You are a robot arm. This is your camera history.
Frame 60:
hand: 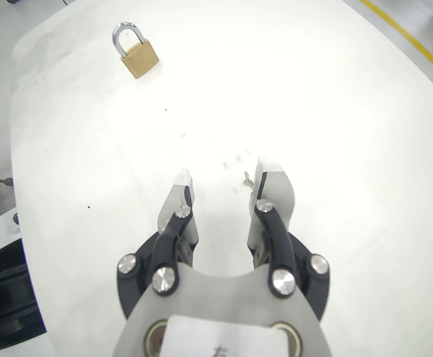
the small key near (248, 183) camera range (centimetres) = 17.2
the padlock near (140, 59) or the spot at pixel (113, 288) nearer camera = spot at pixel (113, 288)
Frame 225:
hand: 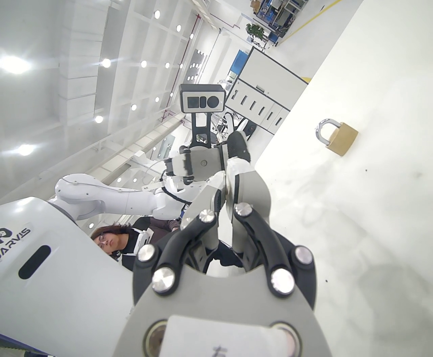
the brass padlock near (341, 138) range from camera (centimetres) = 24.8
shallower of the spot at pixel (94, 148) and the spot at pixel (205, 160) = spot at pixel (205, 160)
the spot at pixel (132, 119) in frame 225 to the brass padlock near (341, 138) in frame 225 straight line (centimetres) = 571.9
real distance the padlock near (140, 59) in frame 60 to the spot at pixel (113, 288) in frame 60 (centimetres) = 28.4
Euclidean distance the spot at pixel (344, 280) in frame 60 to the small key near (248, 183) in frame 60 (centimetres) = 12.6
